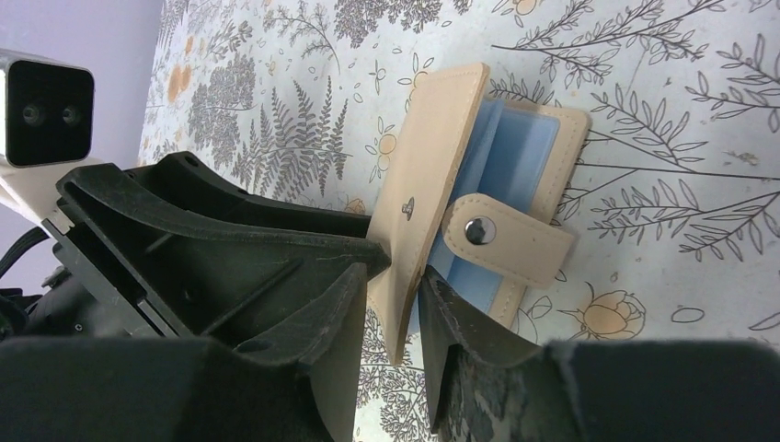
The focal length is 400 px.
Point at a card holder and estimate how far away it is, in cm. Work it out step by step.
Pixel: (486, 152)
Edges: (379, 194), (565, 255)
Size in the image = √((565 - 379)² + (255 - 194)²) = 196 px
Actual size ≈ 8.3 cm
Depth = focal length × actual size / size in the image = 400 × 8.3 / 196 = 16.9 cm
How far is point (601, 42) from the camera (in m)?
0.142
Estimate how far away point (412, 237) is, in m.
0.149
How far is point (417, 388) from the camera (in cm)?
18.7
